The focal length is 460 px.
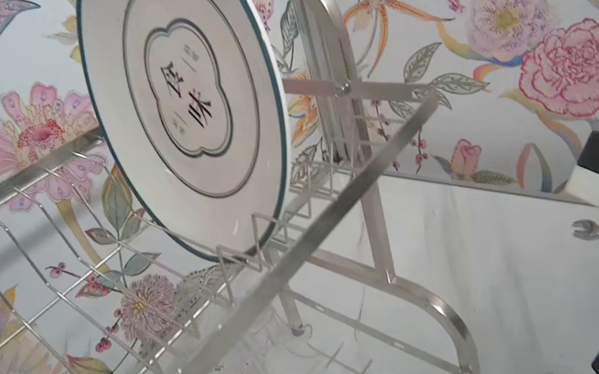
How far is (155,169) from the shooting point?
0.334 metres

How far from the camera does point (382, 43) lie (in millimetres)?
776

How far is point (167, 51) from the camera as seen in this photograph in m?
0.280

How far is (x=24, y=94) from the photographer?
19.71 inches

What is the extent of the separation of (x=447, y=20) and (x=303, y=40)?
26.2 cm

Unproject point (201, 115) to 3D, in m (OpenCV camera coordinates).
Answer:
(-0.061, -0.042, 0.280)

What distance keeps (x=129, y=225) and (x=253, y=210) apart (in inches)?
16.60

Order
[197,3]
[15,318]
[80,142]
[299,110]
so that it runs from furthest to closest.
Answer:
[299,110] > [15,318] > [80,142] > [197,3]

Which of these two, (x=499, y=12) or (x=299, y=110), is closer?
(x=499, y=12)

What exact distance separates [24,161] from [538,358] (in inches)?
23.15

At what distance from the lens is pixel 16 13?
479 mm

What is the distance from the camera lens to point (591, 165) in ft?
1.037

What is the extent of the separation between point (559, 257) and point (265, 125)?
0.491 meters

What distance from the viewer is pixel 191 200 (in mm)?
318

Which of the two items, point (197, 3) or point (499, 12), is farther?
point (499, 12)

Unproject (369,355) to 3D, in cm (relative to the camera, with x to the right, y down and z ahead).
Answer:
(7.9, 17.8, 53.9)

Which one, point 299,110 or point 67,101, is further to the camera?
point 299,110

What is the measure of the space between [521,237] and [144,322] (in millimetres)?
528

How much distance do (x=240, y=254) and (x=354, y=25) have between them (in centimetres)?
61.2

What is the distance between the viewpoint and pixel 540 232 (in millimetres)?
620

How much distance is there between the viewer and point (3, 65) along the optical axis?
47.9cm

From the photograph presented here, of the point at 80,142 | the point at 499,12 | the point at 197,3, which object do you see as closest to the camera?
the point at 197,3

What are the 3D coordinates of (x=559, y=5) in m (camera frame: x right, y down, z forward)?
(0.340, -0.225, 0.595)
